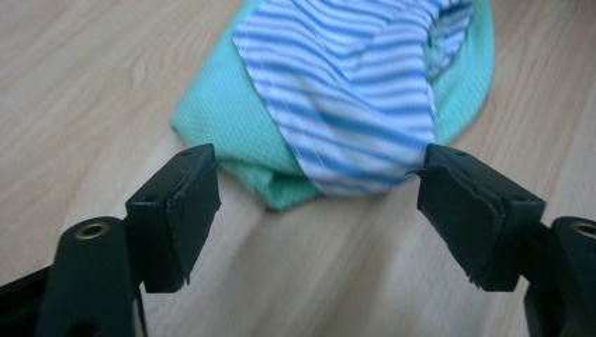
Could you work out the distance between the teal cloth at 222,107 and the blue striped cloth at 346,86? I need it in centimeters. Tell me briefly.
Roughly 5.0 centimeters.
